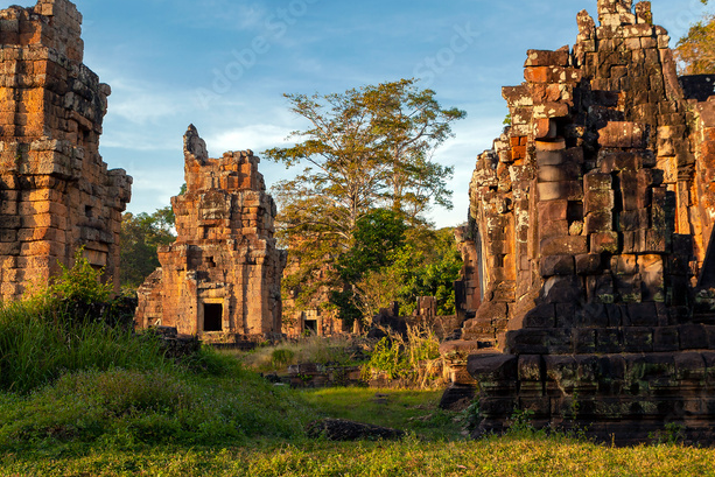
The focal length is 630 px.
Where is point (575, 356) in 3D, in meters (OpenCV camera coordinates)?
(2.02, 1.10, 5.84)

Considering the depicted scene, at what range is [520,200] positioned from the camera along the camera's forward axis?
11876 millimetres

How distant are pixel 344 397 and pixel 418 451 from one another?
16.5ft

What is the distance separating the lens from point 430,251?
31.9m

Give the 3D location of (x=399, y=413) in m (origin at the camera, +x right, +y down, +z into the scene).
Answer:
(0.57, 2.38, 8.40)

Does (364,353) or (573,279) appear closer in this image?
(573,279)

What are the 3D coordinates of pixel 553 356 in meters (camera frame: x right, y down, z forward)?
(1.82, 1.11, 5.87)

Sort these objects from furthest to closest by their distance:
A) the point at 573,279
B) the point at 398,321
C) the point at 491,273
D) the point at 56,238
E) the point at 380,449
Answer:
the point at 398,321
the point at 491,273
the point at 56,238
the point at 573,279
the point at 380,449

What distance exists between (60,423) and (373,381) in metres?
7.21

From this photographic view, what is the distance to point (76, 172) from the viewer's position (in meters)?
11.1

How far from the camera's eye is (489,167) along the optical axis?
15.7 m

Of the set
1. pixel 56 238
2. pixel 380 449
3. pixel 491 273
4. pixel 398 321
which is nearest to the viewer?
pixel 380 449

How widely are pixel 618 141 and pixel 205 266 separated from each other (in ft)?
57.1

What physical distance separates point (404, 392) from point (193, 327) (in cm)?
1323

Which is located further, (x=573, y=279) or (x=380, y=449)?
(x=573, y=279)

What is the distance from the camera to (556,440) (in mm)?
5403

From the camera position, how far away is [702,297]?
824 cm

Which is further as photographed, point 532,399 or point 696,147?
point 696,147

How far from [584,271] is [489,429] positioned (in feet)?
6.58

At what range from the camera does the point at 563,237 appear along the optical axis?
6.85 meters

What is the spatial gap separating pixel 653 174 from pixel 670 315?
152cm

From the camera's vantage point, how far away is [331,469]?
463 cm

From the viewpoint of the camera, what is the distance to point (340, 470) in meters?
4.62
